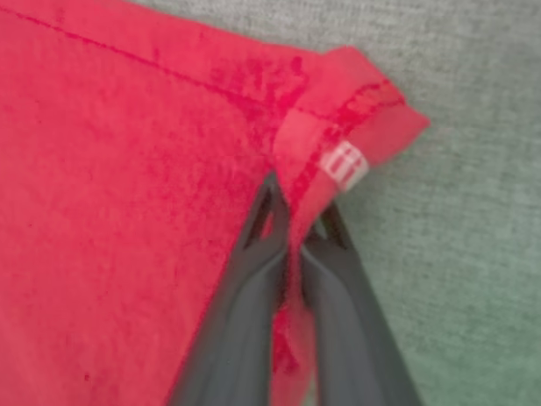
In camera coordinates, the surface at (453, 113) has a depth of 9 cm.
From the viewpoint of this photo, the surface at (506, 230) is 9 cm away.
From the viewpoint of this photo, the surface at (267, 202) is 9 cm away.
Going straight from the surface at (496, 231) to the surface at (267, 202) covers 5 cm.
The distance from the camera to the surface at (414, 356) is 10 cm.
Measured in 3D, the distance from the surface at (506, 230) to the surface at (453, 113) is 3 cm.
